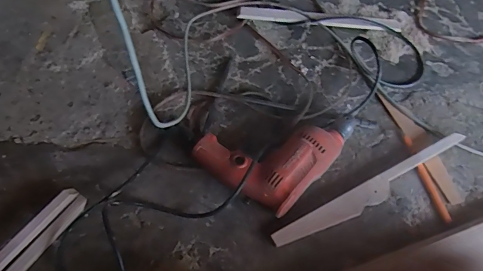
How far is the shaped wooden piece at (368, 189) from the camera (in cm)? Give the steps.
Edges: (274, 243), (464, 138)
Actual size: about 33.4 cm
Size in pixels = sqrt((464 - 274)^2 + (243 - 138)^2) = 217 px
Focal length: about 370 px
Depth = focal length * actual size / size in pixels = 370 * 33.4 / 217 = 56.9 cm
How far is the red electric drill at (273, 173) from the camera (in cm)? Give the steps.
Edges: (192, 152), (352, 133)
Actual size: about 25.5 cm
Size in pixels = sqrt((352 - 192)^2 + (152 - 133)^2) = 161 px
Depth = focal length * actual size / size in pixels = 370 * 25.5 / 161 = 58.6 cm
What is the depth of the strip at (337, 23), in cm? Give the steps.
Edges: (239, 11), (400, 27)
Actual size: about 34.2 cm
Size in pixels = sqrt((400 - 239)^2 + (27 - 11)^2) = 162 px
Depth = focal length * actual size / size in pixels = 370 * 34.2 / 162 = 78.1 cm
